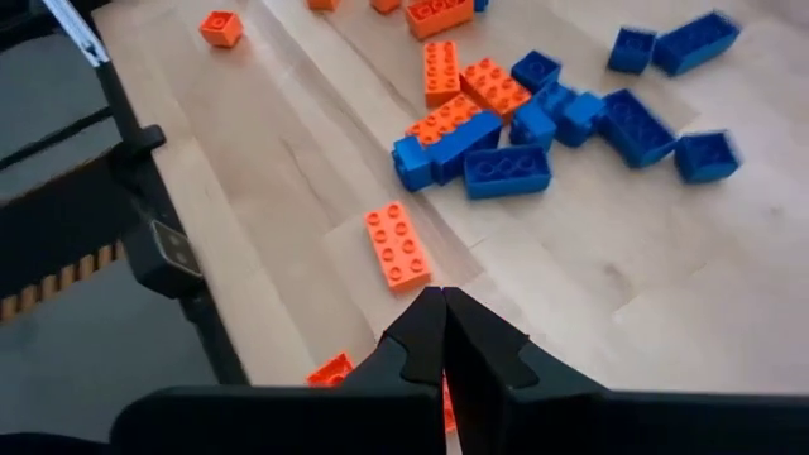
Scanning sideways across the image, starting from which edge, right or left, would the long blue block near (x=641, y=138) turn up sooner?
right
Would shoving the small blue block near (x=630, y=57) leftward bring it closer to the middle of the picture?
yes
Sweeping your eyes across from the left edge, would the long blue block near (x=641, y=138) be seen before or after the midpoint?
after
